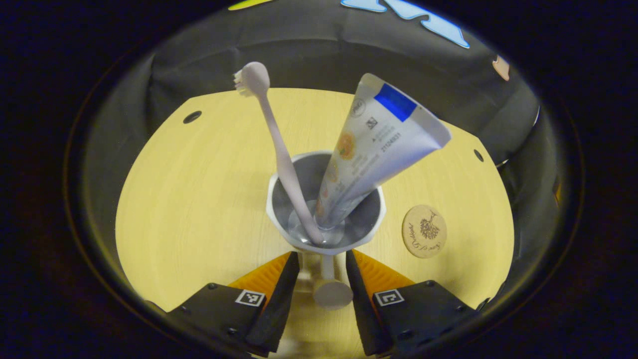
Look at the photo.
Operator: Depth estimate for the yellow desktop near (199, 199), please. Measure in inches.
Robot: 7.2 in.
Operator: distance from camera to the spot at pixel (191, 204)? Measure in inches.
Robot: 7.0 in.
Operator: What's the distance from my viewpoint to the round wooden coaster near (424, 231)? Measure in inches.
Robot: 7.5 in.
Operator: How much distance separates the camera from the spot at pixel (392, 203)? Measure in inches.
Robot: 8.4 in.
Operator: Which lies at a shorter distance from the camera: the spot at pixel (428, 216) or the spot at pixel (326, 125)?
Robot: The spot at pixel (428, 216).
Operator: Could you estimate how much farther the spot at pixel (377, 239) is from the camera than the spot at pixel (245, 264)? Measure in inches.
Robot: 1.3 in.
